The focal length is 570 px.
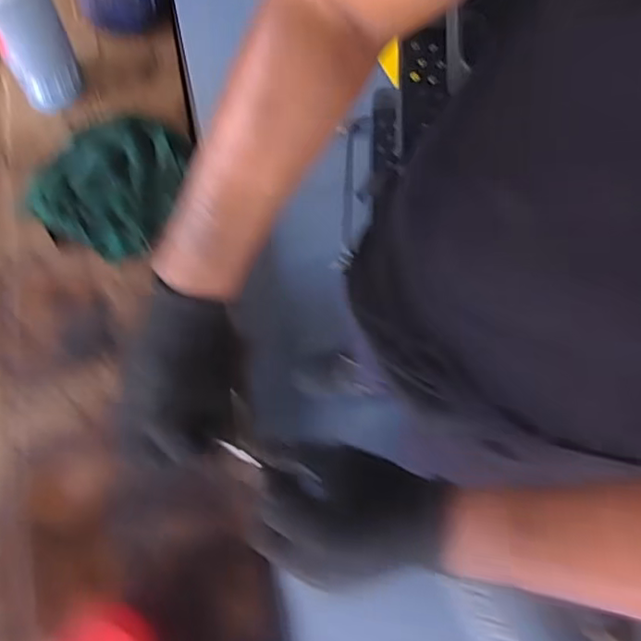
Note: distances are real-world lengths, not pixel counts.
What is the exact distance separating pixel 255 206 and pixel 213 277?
58 mm

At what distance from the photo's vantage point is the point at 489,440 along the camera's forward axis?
1.979ft

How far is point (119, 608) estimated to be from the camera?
454 millimetres

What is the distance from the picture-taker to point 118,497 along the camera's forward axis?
0.489m

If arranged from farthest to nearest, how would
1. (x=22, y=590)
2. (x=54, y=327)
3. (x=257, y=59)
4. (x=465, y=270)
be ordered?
1. (x=54, y=327)
2. (x=22, y=590)
3. (x=465, y=270)
4. (x=257, y=59)

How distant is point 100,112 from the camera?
55.3 centimetres

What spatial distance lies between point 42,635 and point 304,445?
0.248 m

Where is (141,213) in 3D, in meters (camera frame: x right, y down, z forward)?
(-0.176, -0.105, 0.530)

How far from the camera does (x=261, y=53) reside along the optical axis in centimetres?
31.9

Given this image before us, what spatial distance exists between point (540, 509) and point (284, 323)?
953 mm

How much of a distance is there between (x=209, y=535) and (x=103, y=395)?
148mm

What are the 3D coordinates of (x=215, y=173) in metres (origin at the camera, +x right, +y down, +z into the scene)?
(-0.070, -0.098, 0.362)

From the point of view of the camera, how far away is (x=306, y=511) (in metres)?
0.413

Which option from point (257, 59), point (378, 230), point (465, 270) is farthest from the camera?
point (378, 230)

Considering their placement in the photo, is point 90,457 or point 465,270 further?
point 90,457

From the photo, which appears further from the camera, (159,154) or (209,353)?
(159,154)

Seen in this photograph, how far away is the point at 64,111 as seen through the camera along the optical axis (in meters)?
0.544

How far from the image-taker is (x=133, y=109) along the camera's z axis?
557 millimetres

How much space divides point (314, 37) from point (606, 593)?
0.374 m

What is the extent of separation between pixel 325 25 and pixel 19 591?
1.558ft

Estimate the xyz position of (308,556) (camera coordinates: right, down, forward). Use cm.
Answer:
(-1.2, 15.2, 40.7)

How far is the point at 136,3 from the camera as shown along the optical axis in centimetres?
52.5

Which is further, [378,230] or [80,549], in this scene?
[378,230]
